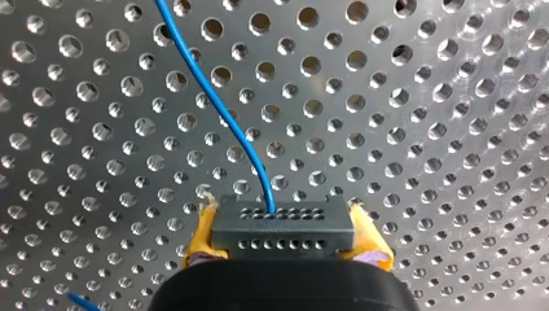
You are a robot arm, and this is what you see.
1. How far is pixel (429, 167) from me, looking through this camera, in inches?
The depth is 8.2 in.
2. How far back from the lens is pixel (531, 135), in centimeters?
Pixel (531, 135) sits about 20.1 cm away.
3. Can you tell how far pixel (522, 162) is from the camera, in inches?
It's roughly 8.1 in from the lens.
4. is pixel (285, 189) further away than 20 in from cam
Nope.
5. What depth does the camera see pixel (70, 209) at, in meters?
Around 0.207 m.
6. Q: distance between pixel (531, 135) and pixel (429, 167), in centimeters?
It comes to 5.3 cm.
